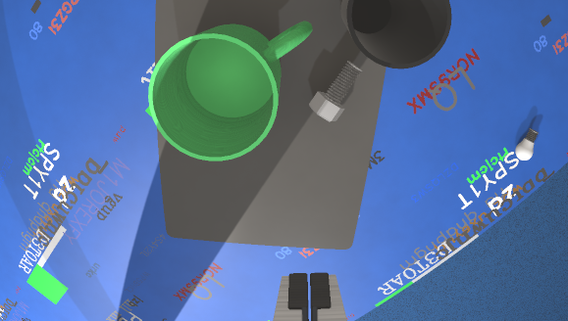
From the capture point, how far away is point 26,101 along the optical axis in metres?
0.33

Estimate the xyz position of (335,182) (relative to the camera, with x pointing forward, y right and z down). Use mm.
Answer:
(361, 50, 22)

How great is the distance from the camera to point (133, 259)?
0.41 m

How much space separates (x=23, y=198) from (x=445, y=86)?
49.0 centimetres

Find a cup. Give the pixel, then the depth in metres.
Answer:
[397,15], 0.275 metres

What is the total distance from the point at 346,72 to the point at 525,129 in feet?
0.69

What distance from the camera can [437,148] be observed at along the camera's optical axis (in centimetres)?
34.4

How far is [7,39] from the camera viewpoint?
0.972ft

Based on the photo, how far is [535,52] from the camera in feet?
0.98

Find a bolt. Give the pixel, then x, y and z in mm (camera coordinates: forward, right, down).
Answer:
(335, 94), at (305, 43, -56)

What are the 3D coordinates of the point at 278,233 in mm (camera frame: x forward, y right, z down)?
(387, -7, 78)

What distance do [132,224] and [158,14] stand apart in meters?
0.23

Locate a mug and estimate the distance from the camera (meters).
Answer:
[220,89], 0.319 meters

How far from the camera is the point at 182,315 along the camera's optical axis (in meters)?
0.45

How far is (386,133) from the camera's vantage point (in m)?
0.34

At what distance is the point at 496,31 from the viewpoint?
0.29 metres

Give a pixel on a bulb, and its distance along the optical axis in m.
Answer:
[526, 146], 0.324 m
